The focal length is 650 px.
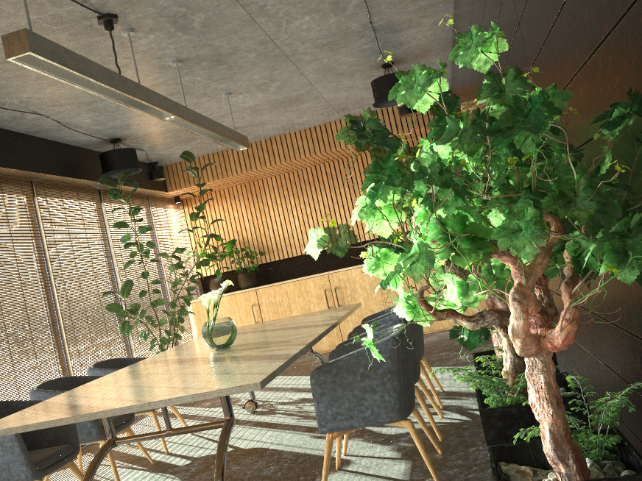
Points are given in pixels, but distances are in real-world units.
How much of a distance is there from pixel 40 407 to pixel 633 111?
3.91 meters

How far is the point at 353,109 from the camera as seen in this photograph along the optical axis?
31.0ft

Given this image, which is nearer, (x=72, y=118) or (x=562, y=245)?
(x=562, y=245)

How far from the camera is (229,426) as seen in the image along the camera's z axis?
3971mm

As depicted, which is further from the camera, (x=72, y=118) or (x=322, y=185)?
(x=322, y=185)

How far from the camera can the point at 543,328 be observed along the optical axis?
149cm

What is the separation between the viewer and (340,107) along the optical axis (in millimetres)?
9075

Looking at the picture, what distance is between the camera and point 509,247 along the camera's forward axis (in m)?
1.33

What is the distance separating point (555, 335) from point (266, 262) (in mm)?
10181

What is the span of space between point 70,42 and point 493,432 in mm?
4330

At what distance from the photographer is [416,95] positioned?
1.44 meters

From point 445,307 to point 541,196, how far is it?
1.05m

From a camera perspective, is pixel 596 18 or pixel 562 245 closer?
pixel 562 245

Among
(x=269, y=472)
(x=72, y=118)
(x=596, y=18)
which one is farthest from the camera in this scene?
(x=72, y=118)

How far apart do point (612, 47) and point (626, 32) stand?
13 centimetres

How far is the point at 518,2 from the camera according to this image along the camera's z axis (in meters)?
2.88

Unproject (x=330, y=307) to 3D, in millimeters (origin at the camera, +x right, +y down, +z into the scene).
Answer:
(146, 1069, 10476)

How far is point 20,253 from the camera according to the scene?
6.87 meters

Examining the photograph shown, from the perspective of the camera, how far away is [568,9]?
2.07 m

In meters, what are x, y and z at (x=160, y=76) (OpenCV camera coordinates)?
(-1.52, -1.55, 6.15)

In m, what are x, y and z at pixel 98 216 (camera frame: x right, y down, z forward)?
(-2.96, -0.32, 8.62)

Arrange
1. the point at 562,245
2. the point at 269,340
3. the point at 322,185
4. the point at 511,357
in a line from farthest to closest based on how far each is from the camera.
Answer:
the point at 322,185 > the point at 269,340 > the point at 511,357 > the point at 562,245

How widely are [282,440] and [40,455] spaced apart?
197cm
